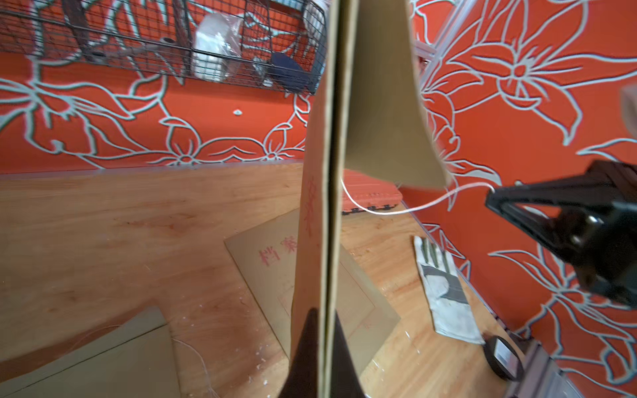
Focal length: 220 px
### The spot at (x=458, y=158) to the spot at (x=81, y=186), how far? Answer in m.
0.951

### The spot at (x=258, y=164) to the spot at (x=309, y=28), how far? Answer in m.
0.356

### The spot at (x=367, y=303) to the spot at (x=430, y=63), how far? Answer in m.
0.712

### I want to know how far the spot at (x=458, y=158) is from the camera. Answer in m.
0.713

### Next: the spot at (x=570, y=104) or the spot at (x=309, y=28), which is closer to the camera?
spot at (x=309, y=28)

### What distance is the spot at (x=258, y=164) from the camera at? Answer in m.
0.662

